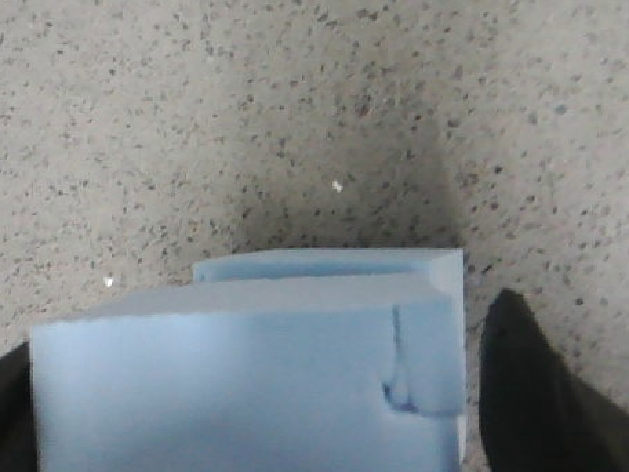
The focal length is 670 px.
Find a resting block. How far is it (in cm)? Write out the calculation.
Location: (246, 432)
Endpoints: (37, 431), (455, 431)
Size in the image = 455 − 37 = 418 px
Actual size ≈ 5.6 cm
Depth = focal length × actual size ÷ size in the image = 670 × 5.6 ÷ 418 = 9.0 cm
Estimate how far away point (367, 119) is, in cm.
21.0
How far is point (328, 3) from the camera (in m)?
0.214
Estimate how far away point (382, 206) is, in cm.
20.9
